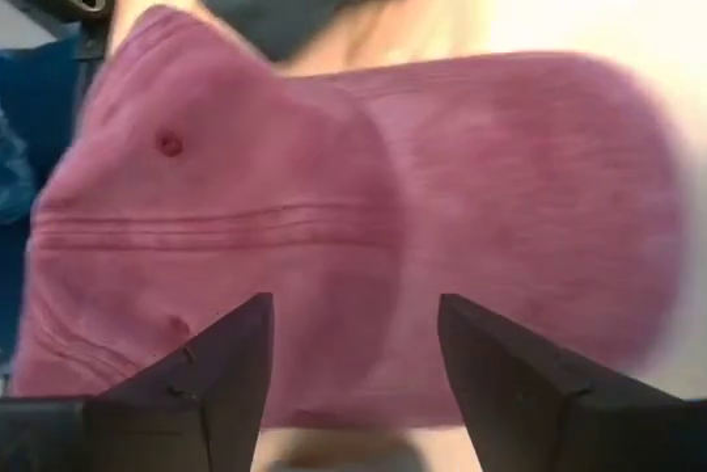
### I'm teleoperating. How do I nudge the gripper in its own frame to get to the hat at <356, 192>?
Right by 0.2 cm, up by 2.0 cm, forward by 4.2 cm

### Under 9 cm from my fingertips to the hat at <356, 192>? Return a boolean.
True

